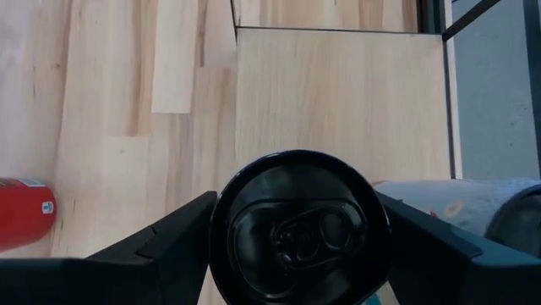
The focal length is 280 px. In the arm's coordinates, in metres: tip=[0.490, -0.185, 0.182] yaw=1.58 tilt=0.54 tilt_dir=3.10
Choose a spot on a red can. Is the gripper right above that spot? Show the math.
Red can: pixel (27, 198)
Spot straight below the gripper: (294, 200)
Gap right in the picture: about -0.218 m
Gap up in the picture: about 0.003 m
Picture right, in the arm's axes = (cos(yaw), sin(yaw)) = (cos(1.58), sin(1.58)) = (-0.009, 1.000)
Picture up, in the arm's axes = (-sin(yaw), cos(yaw)) = (-1.000, -0.009)
Move = gap right * picture right + gap up * picture up = -0.218 * (-0.009, 1.000) + 0.003 * (-1.000, -0.009) = (-0.001, -0.218) m
Target = tip + move = (0.490, -0.185) + (-0.001, -0.218) = (0.489, -0.403) m
Length of the move = sqrt((-0.001)^2 + (-0.218)^2) = 0.218 m
Lined up (within 0.02 m)? 0.218 >= 0.02, so no
